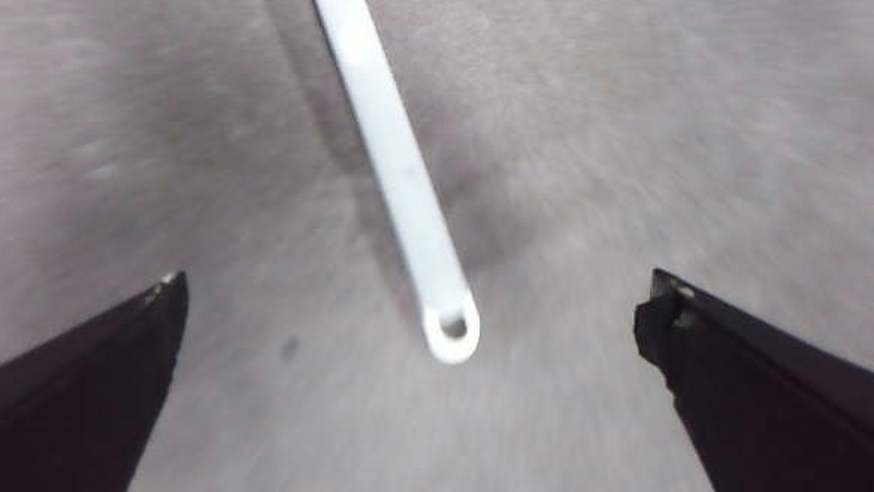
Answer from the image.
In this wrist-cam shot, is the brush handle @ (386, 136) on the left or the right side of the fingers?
left
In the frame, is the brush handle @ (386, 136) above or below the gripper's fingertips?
above
